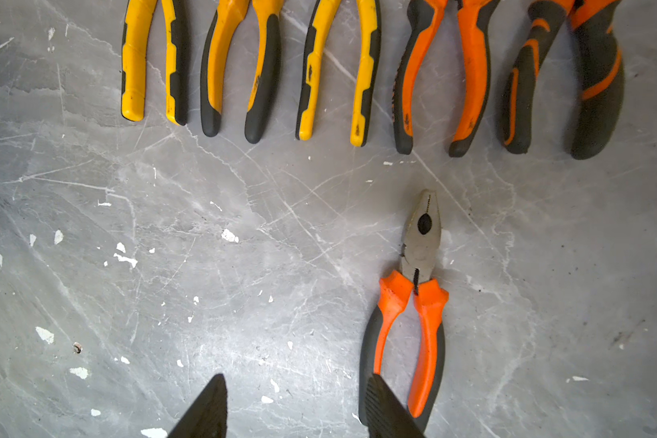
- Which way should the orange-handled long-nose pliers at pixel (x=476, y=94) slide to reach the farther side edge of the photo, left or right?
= left
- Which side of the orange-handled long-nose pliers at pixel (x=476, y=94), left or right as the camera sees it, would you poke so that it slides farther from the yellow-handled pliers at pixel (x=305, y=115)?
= left
